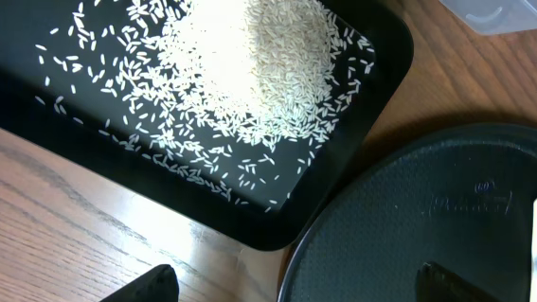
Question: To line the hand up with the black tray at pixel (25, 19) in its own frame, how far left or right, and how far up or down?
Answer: You'd move 17.5 centimetres left and 7.3 centimetres up.

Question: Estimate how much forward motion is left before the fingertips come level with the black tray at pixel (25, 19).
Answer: Approx. 14.9 centimetres.

